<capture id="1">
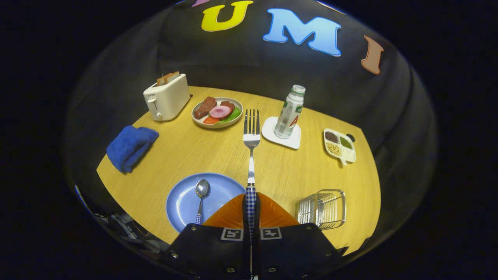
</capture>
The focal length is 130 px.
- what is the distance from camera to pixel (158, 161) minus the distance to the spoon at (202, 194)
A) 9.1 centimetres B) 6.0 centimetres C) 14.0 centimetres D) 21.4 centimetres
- B) 6.0 centimetres
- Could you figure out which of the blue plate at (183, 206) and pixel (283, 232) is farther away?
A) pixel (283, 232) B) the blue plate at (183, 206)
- B) the blue plate at (183, 206)
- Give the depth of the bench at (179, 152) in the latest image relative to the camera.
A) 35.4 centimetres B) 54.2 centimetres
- A) 35.4 centimetres
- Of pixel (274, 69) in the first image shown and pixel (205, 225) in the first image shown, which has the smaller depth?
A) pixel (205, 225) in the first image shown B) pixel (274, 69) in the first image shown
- A) pixel (205, 225) in the first image shown
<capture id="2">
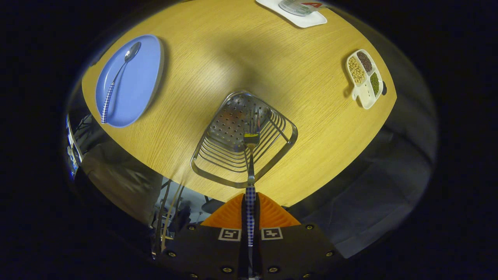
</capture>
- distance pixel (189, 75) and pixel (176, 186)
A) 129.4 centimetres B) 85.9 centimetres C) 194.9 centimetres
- A) 129.4 centimetres
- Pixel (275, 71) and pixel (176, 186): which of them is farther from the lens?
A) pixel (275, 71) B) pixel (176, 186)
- B) pixel (176, 186)
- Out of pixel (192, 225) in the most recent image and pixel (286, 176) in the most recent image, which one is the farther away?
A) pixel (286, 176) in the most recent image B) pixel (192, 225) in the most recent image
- A) pixel (286, 176) in the most recent image
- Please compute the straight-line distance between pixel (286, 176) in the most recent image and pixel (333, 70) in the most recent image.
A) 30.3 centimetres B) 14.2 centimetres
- A) 30.3 centimetres
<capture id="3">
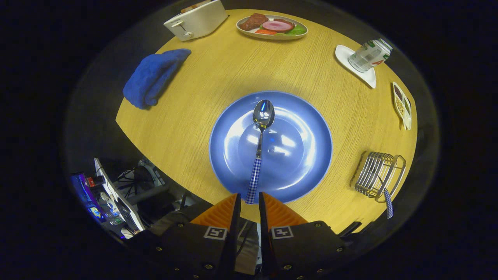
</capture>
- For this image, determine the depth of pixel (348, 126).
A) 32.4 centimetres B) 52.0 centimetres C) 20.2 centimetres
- C) 20.2 centimetres
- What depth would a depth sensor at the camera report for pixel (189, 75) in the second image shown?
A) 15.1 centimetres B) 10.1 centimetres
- A) 15.1 centimetres
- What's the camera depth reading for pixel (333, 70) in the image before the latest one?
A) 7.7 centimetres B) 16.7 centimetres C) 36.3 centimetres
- B) 16.7 centimetres
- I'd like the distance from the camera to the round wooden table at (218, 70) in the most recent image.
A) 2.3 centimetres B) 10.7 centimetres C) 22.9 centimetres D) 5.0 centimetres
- C) 22.9 centimetres
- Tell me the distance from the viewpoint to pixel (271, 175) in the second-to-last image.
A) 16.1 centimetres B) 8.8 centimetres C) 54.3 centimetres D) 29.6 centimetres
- D) 29.6 centimetres
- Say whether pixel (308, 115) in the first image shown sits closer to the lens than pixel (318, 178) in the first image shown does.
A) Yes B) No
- B) No
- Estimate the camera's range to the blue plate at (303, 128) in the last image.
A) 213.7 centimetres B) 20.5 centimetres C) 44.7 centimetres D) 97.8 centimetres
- B) 20.5 centimetres
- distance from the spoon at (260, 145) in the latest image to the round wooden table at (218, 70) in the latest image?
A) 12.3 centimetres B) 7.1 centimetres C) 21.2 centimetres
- C) 21.2 centimetres
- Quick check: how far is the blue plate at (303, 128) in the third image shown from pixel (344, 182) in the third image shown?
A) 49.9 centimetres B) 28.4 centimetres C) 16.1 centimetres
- C) 16.1 centimetres
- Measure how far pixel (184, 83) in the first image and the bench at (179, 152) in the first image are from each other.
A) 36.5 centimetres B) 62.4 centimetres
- A) 36.5 centimetres
